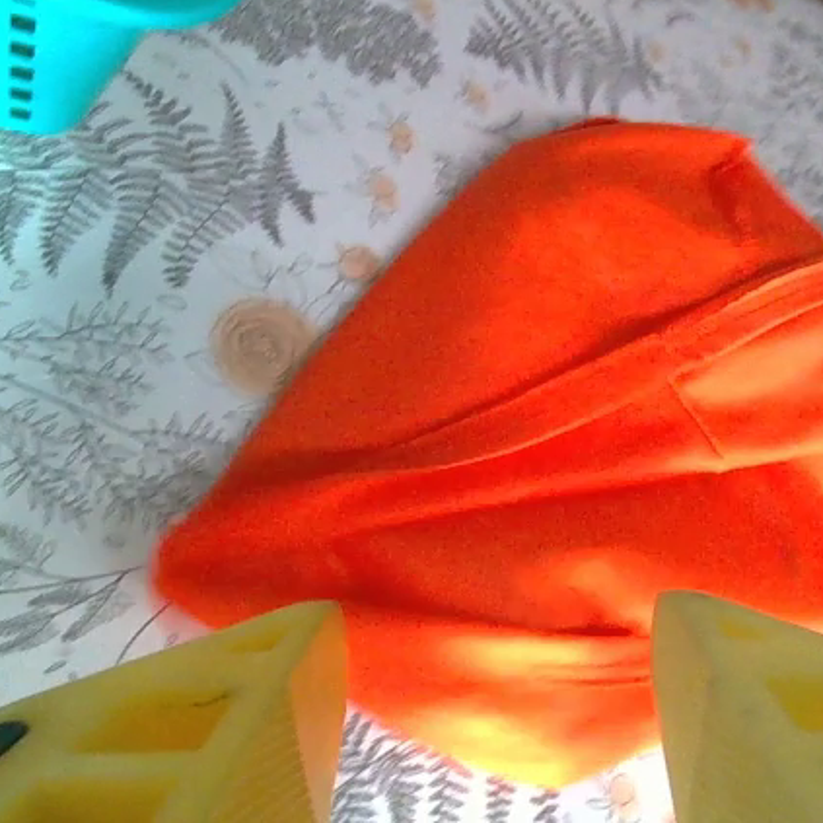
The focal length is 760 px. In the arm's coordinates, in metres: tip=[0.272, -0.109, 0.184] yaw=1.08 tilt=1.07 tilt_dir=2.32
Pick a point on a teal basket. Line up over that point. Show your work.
Teal basket: pixel (35, 39)
Where the gripper would land: (204, 729)
Error right in the picture ≈ -0.088 m
Error up in the picture ≈ 0.160 m
Picture right, in the arm's axes = (cos(yaw), sin(yaw)) = (cos(1.08), sin(1.08)) = (0.471, 0.882)
Picture up, in the arm's axes = (-sin(yaw), cos(yaw)) = (-0.882, 0.471)
Move = error right × picture right + error up × picture up = -0.088 × (0.471, 0.882) + 0.160 × (-0.882, 0.471) = (-0.183, -0.002) m
Target = tip + move = (0.272, -0.109) + (-0.183, -0.002) = (0.089, -0.111) m
Distance to move = √((-0.183)² + (-0.002)²) = 0.183 m
Lined up before moving (within 0.02 m)? 0.183 ≥ 0.02, so no
